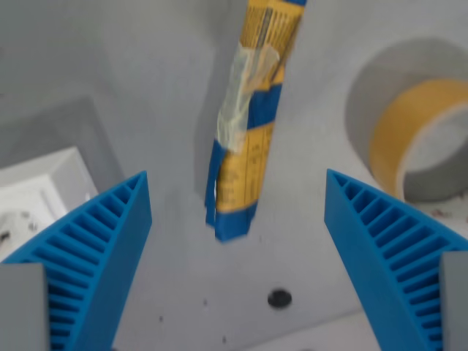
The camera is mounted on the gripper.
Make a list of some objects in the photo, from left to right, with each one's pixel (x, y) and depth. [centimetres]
- white box: [36, 193], 24.3 cm
- blue and yellow strap: [235, 180], 25.6 cm
- yellow tape roll: [407, 119], 24.7 cm

